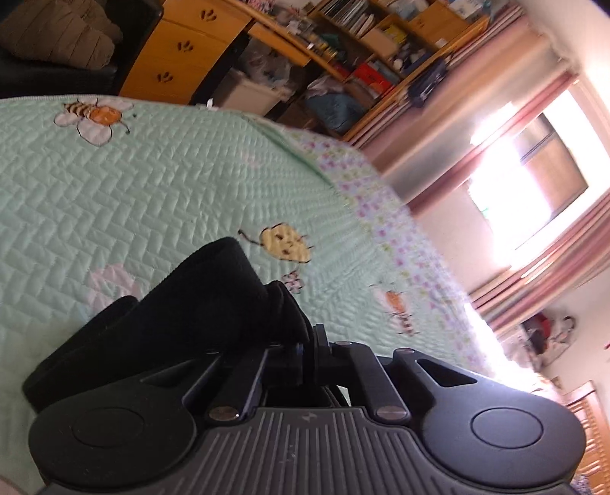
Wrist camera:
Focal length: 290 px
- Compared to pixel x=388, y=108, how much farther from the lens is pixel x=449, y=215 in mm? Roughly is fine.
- approximately 301 mm
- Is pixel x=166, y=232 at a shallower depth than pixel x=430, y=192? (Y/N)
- Y
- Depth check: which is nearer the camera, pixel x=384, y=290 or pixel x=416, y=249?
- pixel x=384, y=290
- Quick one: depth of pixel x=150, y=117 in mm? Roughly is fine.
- approximately 340 mm
